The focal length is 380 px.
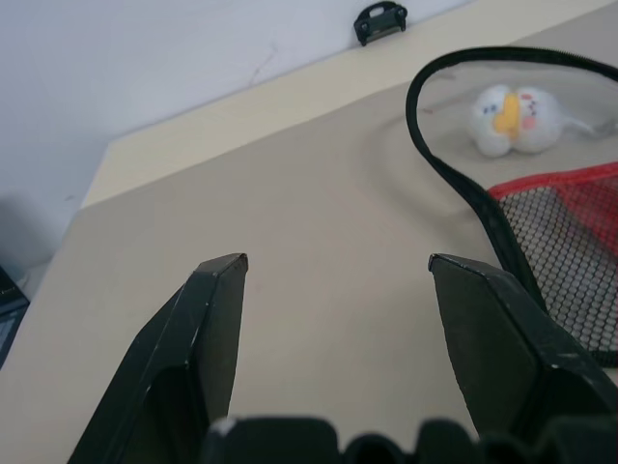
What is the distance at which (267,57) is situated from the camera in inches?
22.55

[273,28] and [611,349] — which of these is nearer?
[611,349]

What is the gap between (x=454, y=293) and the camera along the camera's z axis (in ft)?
0.298

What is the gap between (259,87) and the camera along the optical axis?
59.8 cm

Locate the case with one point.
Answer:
(559, 252)

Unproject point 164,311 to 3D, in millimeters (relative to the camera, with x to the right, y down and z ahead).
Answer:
(-26, 14, 70)

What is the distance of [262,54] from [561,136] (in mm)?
438

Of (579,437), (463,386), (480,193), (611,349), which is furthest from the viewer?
(480,193)

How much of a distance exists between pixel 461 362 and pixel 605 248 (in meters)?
0.158

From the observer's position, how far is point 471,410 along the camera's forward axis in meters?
0.079

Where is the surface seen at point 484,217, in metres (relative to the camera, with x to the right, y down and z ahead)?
(0.104, -0.010, 0.220)

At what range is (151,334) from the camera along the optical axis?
0.216 feet

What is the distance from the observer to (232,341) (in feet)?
0.273

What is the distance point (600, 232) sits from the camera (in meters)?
0.195

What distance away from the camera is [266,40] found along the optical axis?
1.829 feet

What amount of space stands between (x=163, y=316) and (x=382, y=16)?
603 mm

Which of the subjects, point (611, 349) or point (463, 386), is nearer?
point (463, 386)

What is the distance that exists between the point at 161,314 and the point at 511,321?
6.3 cm
